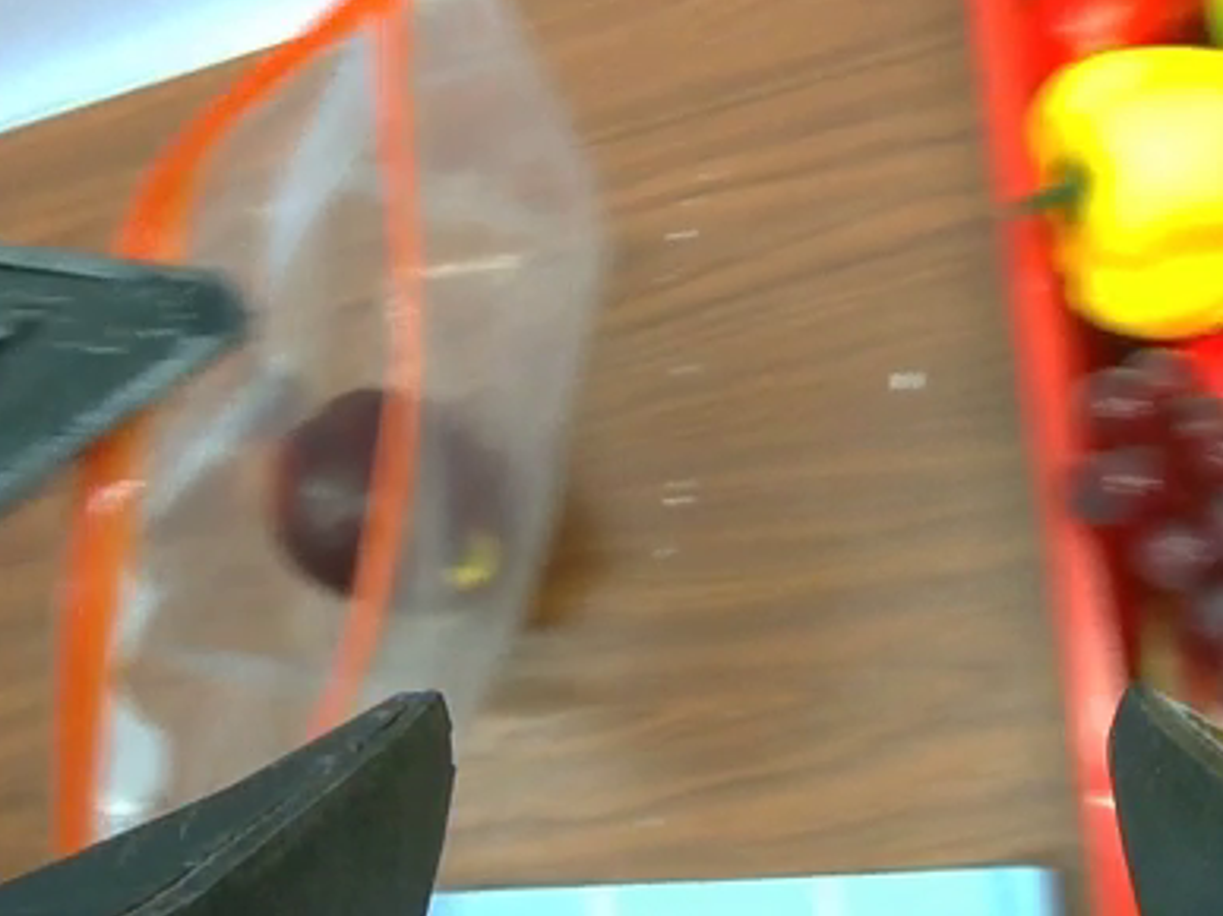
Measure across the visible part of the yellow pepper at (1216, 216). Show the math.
Physical size ~ 7.4 cm
Edge pixels: (1216, 52), (1216, 330)
Size in the image = 330 - 52 = 278 px
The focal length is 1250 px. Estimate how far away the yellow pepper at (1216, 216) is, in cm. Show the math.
Distance = focal length * physical size / size in the image = 1250 * 7.4 / 278 = 33.3 cm
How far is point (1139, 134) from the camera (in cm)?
31.7
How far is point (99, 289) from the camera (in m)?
0.228
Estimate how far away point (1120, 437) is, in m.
0.311
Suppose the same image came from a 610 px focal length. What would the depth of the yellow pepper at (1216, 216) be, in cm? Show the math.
Distance = focal length * physical size / size in the image = 610 * 7.4 / 278 = 16.2 cm
